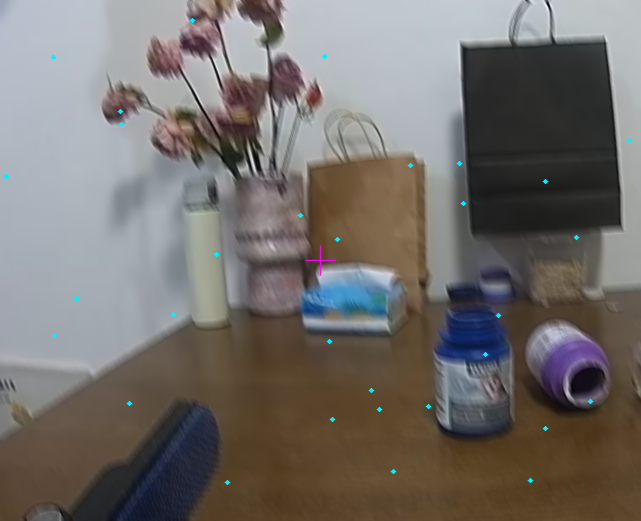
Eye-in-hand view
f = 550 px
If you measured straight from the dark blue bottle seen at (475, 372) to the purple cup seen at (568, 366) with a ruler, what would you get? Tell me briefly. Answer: I get 9.0 centimetres.
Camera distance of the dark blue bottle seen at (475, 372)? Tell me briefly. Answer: Looks like 39.7 centimetres.
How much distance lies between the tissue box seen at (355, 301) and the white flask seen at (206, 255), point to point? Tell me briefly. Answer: About 26.5 centimetres, straight-line.
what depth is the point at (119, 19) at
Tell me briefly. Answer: 106.0 centimetres or so.
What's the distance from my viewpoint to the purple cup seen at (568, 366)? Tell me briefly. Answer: I'd say 41.5 centimetres.
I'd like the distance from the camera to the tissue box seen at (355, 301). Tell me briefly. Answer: I'd estimate 77.5 centimetres.
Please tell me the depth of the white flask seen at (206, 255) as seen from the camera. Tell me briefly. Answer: Maybe 87.7 centimetres.
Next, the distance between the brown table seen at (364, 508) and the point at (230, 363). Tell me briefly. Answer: Close to 37.3 centimetres.
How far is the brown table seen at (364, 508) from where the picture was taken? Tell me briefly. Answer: 32.9 centimetres, roughly.
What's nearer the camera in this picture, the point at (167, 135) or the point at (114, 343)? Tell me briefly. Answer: Closer: the point at (167, 135)
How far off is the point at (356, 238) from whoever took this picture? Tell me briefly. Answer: Estimated at 94.3 centimetres.
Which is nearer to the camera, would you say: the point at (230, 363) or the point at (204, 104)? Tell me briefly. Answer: The point at (230, 363) is closer to the camera.
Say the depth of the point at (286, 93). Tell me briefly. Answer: Approximately 83.2 centimetres.
